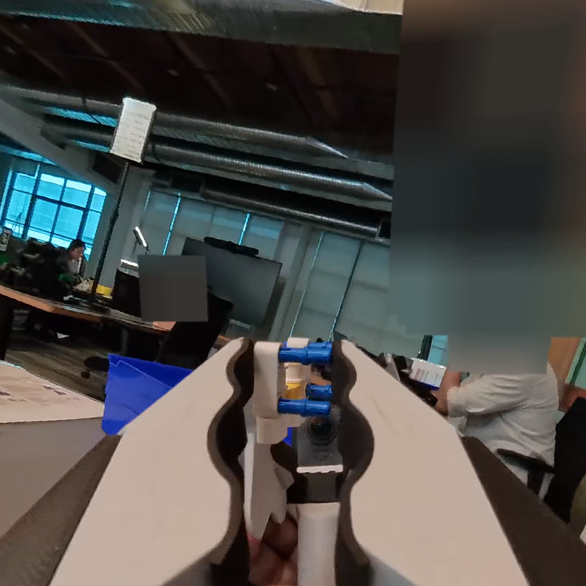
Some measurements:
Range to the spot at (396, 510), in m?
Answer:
Approximately 0.071 m.
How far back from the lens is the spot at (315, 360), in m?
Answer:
Close to 0.132 m.
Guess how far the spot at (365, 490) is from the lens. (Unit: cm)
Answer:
7.5 cm.
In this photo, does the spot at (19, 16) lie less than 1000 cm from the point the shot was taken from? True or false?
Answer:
True.
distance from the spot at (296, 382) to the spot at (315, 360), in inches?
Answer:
I'd say 0.4 in.
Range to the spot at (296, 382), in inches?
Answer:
Around 5.4 in.
